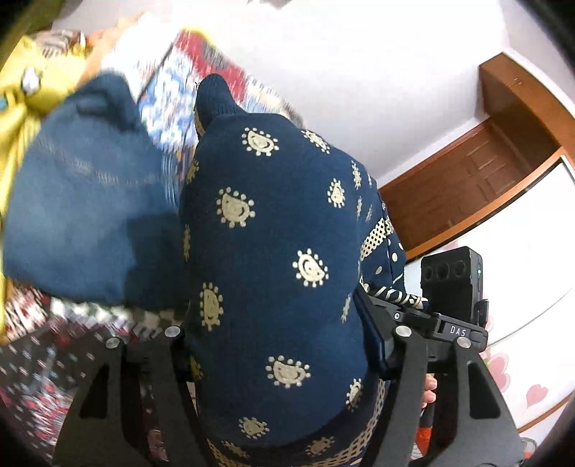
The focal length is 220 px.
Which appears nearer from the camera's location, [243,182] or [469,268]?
[243,182]

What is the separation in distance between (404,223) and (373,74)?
1.336 metres

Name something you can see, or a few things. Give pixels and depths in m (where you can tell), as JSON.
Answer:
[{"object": "wooden door", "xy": [467, 187], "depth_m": 1.453}, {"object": "yellow cloth", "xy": [22, 93]}]

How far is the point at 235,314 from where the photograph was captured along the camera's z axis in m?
0.067

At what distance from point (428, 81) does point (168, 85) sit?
1785 millimetres

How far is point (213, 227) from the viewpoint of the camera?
0.077 metres

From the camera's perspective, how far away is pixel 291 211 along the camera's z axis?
0.256 feet

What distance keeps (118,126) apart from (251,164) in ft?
0.948

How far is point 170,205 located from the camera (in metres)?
0.248

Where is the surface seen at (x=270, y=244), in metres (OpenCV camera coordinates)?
(-0.006, 0.004, 0.073)

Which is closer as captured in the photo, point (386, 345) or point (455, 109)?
point (386, 345)

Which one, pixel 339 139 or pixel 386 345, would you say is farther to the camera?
pixel 339 139

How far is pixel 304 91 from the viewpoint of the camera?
1.214 metres

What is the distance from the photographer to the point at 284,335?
6.5 centimetres

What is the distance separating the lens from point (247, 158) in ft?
0.272

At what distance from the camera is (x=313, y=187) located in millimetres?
85

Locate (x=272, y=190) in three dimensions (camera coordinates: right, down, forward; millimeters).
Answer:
(-5, -15, 79)

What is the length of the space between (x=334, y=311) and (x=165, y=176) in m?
0.289
